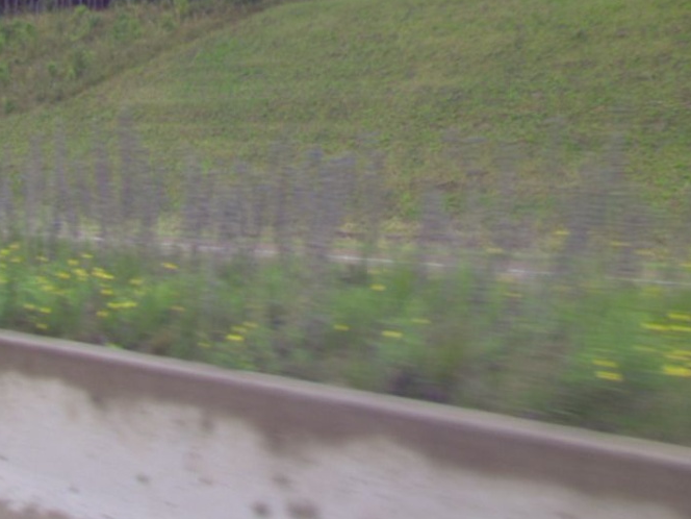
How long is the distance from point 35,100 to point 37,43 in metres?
9.40

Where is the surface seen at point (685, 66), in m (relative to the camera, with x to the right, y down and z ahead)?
(10.50, -5.95, 33.93)

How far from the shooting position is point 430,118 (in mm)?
35554

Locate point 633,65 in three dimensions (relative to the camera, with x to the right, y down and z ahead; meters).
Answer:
(9.31, -6.25, 35.19)

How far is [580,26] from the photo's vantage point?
39917mm

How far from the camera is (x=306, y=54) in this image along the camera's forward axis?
4630 cm

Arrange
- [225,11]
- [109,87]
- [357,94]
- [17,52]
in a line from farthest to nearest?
[17,52] > [225,11] > [109,87] > [357,94]

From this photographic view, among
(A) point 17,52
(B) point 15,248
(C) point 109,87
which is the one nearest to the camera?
(B) point 15,248

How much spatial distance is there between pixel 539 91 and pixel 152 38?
29.0m

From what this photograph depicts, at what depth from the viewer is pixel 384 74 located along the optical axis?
40.9 metres

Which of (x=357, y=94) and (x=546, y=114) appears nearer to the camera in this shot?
(x=546, y=114)

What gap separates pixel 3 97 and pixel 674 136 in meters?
37.3

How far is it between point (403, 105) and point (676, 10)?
10.4m

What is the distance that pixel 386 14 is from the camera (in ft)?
159

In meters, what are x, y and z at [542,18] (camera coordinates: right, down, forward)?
(7.71, -9.33, 41.92)

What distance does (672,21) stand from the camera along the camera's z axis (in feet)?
124

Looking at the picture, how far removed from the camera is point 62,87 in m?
53.0

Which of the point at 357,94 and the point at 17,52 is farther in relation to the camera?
the point at 17,52

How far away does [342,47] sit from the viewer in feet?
151

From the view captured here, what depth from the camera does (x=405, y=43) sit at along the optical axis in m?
43.9

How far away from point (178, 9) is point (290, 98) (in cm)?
1928

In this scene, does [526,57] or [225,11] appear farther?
[225,11]

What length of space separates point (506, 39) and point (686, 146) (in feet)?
43.2
